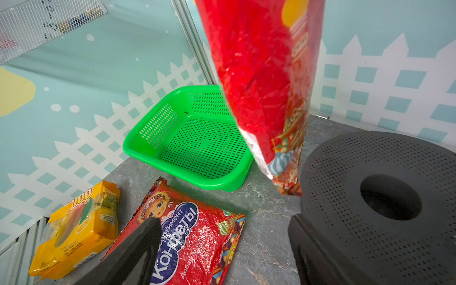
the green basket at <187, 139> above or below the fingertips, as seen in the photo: above
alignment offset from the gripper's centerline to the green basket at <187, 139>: left by 0.12m, then down by 0.14m
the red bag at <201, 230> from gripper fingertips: 0.22m
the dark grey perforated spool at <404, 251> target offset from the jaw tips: right by 0.19m, then down by 0.08m, then forward by 0.04m
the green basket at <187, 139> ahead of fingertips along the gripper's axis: 0.40m
